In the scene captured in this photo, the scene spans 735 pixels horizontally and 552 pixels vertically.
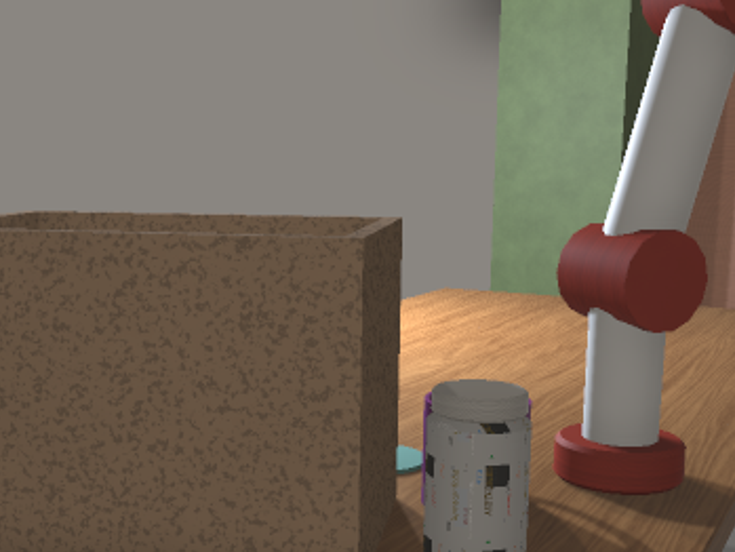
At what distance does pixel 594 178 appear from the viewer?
8.740 ft

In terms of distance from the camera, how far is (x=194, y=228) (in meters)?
0.823

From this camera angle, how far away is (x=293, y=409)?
632mm

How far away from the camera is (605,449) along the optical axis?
2.817 feet

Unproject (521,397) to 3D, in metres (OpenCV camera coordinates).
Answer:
(0.091, 0.073, 0.638)

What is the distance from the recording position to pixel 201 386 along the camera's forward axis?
63.9 cm

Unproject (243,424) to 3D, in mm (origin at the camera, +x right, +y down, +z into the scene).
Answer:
(-75, 90, 638)

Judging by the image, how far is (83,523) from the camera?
66.1 centimetres

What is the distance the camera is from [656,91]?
0.870 metres

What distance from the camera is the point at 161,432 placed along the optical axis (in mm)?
646

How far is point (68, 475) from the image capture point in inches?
25.92

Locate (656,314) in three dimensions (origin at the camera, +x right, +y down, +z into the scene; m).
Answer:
(0.224, 0.032, 0.845)
